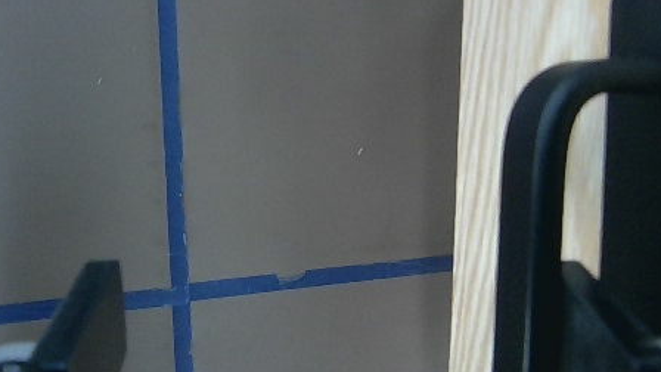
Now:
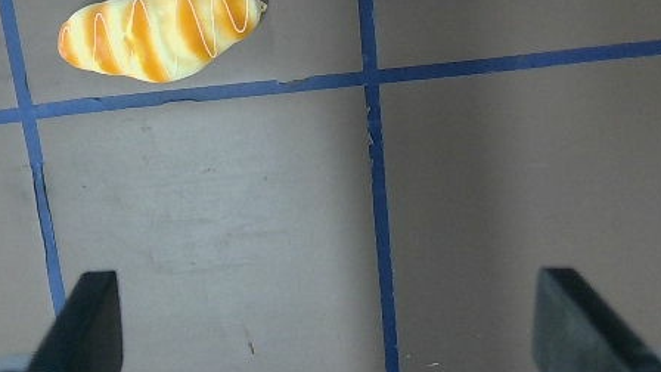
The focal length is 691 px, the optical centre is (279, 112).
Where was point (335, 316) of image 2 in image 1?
out of view
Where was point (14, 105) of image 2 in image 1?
out of view
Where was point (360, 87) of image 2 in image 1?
out of view
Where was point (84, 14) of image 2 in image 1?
out of view
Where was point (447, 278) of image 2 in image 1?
out of view
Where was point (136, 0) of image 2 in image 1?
out of view
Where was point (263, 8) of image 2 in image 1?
out of view
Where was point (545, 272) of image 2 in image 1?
on the gripper
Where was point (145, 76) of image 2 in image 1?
out of view
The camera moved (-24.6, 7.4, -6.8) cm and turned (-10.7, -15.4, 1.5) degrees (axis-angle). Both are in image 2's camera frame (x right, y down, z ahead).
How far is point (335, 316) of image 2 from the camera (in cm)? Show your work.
Same point in image 1: out of view, so can't triangulate
Depth ≈ 50.2 cm
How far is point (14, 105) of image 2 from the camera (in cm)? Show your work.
Same point in image 1: out of view, so can't triangulate
Depth ≈ 47.7 cm
